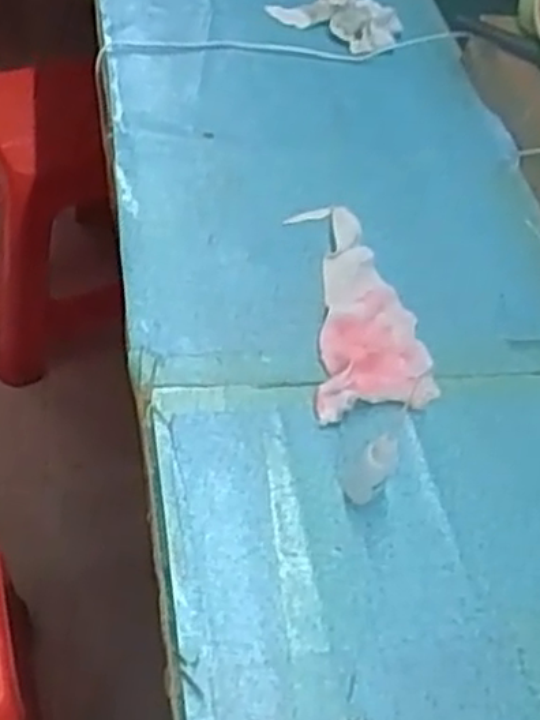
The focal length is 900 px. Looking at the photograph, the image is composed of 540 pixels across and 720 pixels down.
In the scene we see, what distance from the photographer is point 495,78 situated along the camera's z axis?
991 millimetres

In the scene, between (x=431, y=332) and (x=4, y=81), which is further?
(x=4, y=81)

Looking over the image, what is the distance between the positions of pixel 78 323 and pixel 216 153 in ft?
2.35

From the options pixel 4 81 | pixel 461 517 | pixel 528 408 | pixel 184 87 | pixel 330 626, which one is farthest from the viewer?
pixel 4 81

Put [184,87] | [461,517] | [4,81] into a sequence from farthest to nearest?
1. [4,81]
2. [184,87]
3. [461,517]

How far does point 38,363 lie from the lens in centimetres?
159.7

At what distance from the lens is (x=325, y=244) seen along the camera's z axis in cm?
83.6

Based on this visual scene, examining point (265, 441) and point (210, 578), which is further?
point (265, 441)

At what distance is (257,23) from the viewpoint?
1065 mm

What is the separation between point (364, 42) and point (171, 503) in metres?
0.63

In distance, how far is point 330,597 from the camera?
0.62 metres

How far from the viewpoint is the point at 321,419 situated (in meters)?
0.71

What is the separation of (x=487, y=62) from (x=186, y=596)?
2.285ft

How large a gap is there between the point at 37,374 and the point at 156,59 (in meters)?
0.77

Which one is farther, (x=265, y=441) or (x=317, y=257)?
(x=317, y=257)

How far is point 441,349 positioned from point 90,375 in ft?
2.95

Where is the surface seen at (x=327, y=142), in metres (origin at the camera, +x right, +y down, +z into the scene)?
(0.060, -0.228, 0.945)

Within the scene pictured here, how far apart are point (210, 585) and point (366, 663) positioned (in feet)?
0.37

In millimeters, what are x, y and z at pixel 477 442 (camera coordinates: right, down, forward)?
(162, 64, 728)

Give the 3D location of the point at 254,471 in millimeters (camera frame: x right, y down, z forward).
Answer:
(-12, 83, 679)

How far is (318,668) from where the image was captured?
1.945 ft

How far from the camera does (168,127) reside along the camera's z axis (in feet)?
2.98

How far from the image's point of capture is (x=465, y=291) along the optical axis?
85.2 centimetres
